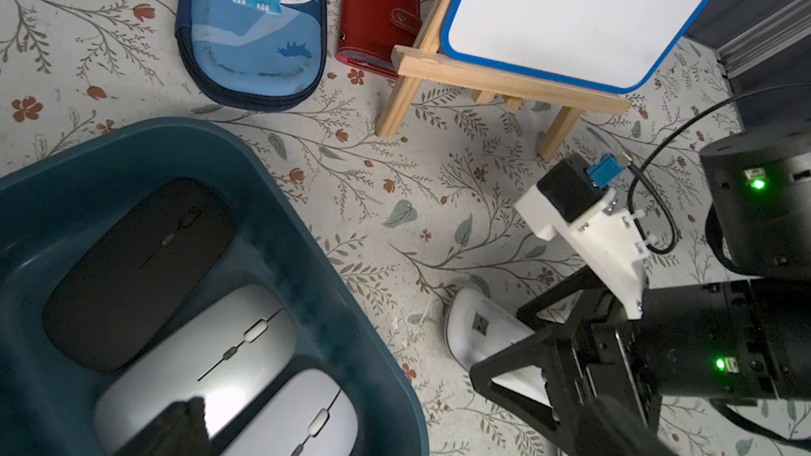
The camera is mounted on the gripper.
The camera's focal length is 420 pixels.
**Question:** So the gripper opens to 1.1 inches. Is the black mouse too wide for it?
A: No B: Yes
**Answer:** B: Yes

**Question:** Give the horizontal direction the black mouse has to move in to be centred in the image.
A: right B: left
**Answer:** A: right

